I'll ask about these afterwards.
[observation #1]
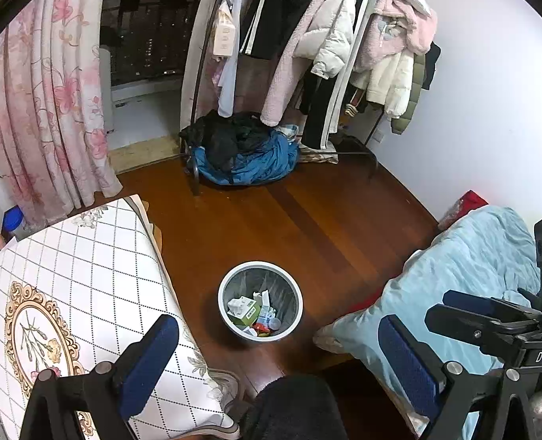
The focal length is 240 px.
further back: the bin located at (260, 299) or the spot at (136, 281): The bin located at (260, 299).
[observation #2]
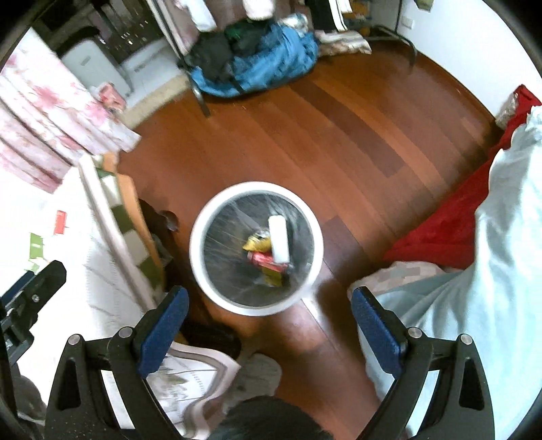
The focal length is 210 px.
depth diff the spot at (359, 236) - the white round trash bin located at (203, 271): 23 cm.
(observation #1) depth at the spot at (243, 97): 130 cm.
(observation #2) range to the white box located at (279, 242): 50 cm.
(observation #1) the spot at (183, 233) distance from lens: 107 cm.
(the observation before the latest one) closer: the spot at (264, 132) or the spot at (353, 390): The spot at (353, 390).
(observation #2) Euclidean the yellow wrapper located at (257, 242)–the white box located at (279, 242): 8 cm.
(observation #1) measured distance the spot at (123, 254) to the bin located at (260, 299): 49 cm.
